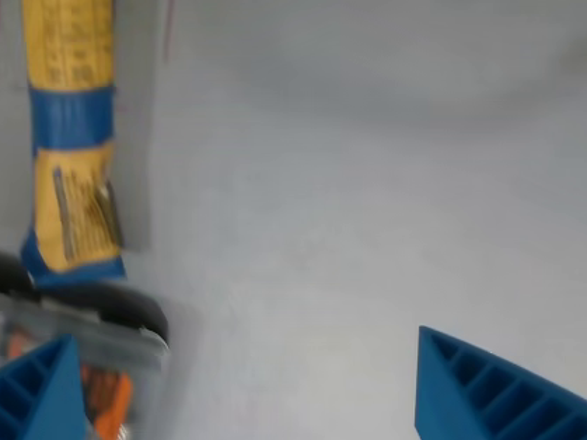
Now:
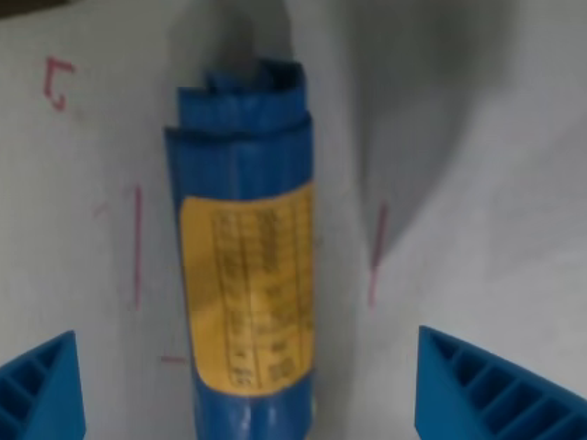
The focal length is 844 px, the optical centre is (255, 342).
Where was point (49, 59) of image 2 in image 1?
out of view
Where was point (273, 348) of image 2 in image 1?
[75, 54]
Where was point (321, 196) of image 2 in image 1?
out of view
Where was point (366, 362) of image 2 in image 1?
[162, 106]
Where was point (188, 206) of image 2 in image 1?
out of view
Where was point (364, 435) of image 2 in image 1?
[161, 166]
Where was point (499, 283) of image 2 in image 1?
[256, 52]
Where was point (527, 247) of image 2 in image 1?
[275, 26]
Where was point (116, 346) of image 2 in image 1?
out of view
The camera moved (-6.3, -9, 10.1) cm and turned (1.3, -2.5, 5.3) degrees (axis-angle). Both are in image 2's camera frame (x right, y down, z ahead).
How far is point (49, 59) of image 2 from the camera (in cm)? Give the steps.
Same point in image 1: out of view, so can't triangulate
Estimated depth ≈ 21.0 cm
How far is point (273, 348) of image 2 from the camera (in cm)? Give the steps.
Same point in image 1: (75, 54)
Lens distortion: small
With the camera's turn undone = (75, 54) rotated by (-1.3, 2.5, -5.3) degrees = (90, 93)
Shift in y = 93 - 348 = -255 px
Pixels from centre = 93 - 342 = -249 px
Depth = (focal length · move down - pixels from centre · move ahead) / shift = (844 · (-9) - (-249) · 10.1) / (-255) = (-7596 - (-2514.9)) / (-255) = -5081.1 / (-255) = 19.9 cm
